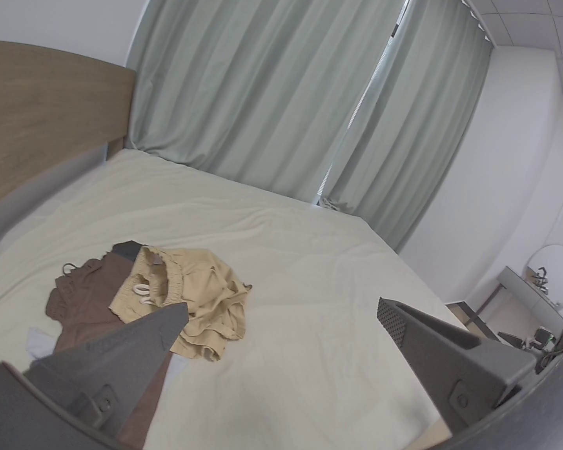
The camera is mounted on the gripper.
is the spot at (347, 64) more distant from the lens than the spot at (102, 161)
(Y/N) Y
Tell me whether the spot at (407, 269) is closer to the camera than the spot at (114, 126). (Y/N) N
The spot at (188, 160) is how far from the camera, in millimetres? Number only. 1182
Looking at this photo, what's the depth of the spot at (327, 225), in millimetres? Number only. 1332
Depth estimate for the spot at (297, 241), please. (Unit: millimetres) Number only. 977
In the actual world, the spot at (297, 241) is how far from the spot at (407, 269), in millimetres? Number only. 852
